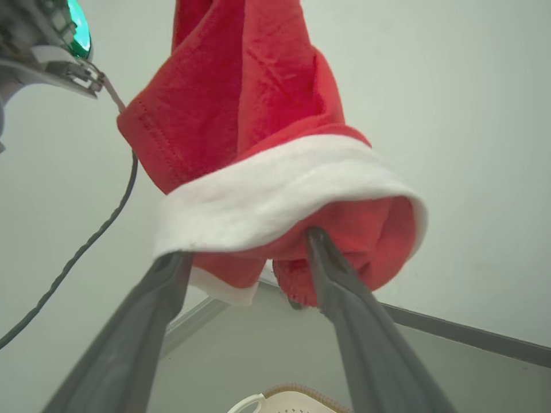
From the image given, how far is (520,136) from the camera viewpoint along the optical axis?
0.466 meters

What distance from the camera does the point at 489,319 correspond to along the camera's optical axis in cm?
58.5

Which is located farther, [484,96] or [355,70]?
[355,70]

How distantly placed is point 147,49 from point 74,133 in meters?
0.254

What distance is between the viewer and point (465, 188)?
53.9cm

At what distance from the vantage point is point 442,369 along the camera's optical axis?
1.952 feet

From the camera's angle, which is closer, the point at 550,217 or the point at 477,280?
the point at 550,217

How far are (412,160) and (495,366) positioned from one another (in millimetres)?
484

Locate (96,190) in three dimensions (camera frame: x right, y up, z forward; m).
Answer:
(-0.399, 0.036, 0.604)

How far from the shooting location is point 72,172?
0.566m

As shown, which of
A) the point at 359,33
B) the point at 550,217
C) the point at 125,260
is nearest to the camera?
the point at 550,217

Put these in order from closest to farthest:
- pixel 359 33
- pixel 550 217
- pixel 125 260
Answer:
pixel 550 217, pixel 359 33, pixel 125 260

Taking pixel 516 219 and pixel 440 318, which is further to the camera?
pixel 440 318

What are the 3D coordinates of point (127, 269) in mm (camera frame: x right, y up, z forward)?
(-372, -157, 674)

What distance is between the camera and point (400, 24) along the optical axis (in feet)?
1.695

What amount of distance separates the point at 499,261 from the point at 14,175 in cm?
91.9

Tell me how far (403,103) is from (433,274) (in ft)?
1.228

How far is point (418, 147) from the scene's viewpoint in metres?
0.566

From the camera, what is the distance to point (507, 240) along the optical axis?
0.522 m

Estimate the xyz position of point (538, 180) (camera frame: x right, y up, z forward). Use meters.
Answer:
(0.435, 0.043, 0.468)

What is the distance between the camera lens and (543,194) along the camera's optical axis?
0.469m

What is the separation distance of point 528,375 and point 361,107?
0.655 metres

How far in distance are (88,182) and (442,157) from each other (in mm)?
728
